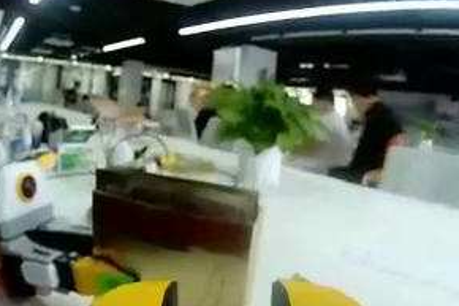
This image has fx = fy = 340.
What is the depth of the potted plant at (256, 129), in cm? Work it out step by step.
True size ~ 27.4 cm
Endpoints: (212, 92), (281, 151)
Size in pixels = sqrt((281 - 212)**2 + (151 - 92)**2) = 91 px
Depth = focal length * true size / size in pixels = 340 * 27.4 / 91 = 102.4 cm
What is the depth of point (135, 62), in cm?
530.1
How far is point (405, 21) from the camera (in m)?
4.13
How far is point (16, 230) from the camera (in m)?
0.26
